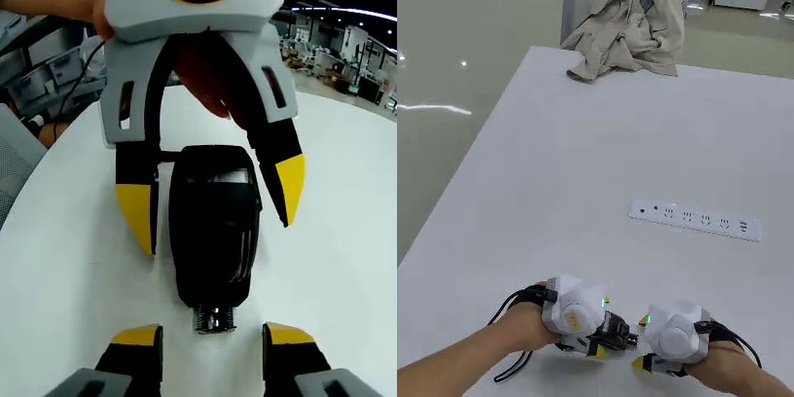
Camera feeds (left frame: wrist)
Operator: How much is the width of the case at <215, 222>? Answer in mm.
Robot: I'd put it at 43 millimetres.
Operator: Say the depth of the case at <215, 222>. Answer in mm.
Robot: The camera is 90 millimetres from the case at <215, 222>.
